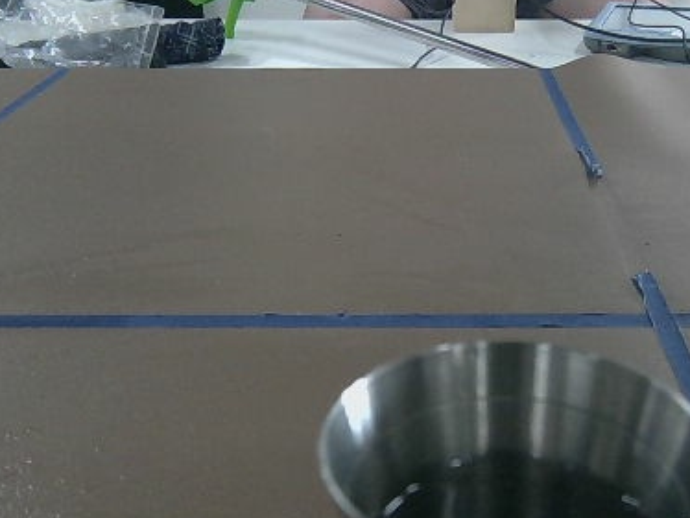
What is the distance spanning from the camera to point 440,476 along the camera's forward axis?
22.6 centimetres

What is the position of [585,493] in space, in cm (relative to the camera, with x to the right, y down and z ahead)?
(6.2, 6.1, 21.9)

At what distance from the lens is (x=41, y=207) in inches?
19.19

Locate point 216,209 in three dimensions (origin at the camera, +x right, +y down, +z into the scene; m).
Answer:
(-0.069, -0.027, 0.475)

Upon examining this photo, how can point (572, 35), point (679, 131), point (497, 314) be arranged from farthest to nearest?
1. point (572, 35)
2. point (679, 131)
3. point (497, 314)

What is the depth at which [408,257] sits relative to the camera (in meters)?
0.414

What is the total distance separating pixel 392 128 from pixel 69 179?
207mm

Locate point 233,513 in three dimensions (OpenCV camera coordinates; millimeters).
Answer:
(-34, 78, 269)

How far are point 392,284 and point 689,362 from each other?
0.437ft

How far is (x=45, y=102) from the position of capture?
66.6cm

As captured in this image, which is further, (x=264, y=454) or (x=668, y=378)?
(x=668, y=378)

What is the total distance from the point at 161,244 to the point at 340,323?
0.398ft

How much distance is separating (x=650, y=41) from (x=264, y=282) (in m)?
0.875

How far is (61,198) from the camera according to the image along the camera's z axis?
49.7 cm

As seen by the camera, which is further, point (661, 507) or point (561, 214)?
point (561, 214)

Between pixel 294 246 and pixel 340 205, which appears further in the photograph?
pixel 340 205

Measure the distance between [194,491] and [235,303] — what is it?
116mm

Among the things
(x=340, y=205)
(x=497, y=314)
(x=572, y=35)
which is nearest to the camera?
(x=497, y=314)

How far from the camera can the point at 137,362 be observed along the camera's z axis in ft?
1.138

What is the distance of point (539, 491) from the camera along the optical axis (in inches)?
8.77

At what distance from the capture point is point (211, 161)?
0.542 meters

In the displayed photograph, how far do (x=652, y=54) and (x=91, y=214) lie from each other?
0.876m

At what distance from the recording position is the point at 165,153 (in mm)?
555
